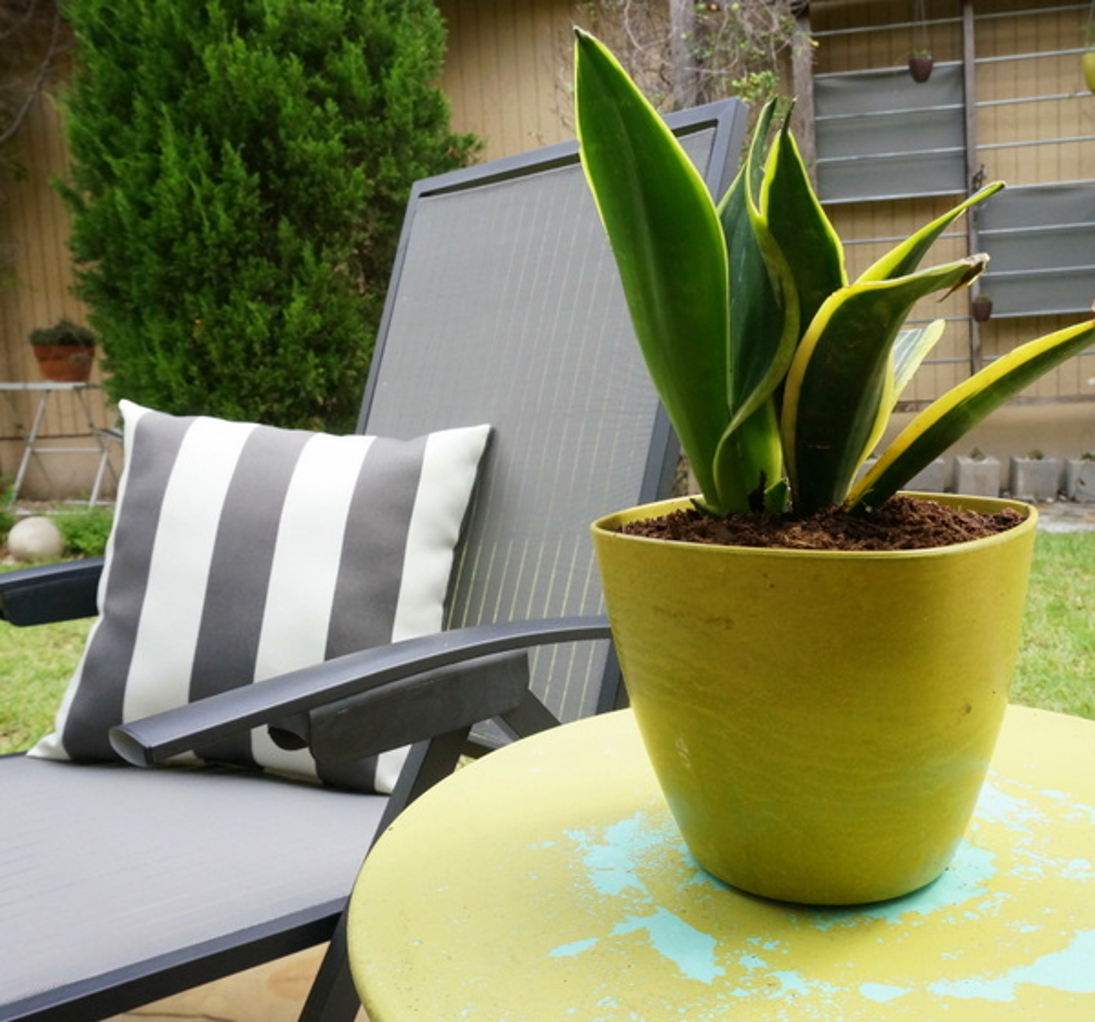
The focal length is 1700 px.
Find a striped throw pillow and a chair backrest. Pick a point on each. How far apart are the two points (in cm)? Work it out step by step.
Striped throw pillow: at (261, 570), depth ≈ 172.3 cm
Chair backrest: at (531, 380), depth ≈ 189.1 cm
Offset across the image ≈ 34.0 cm
Depth offset = 189.1 - 172.3 = 16.8 cm
Total distance = sqrt(offset across the image^2 + depth offset^2) = sqrt(34.0^2 + 16.8^2) = 37.9 cm
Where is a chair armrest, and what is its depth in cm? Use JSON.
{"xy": [342, 687], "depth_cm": 120.0}
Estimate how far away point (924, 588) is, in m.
0.86
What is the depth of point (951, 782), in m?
0.91
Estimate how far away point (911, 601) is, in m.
0.86
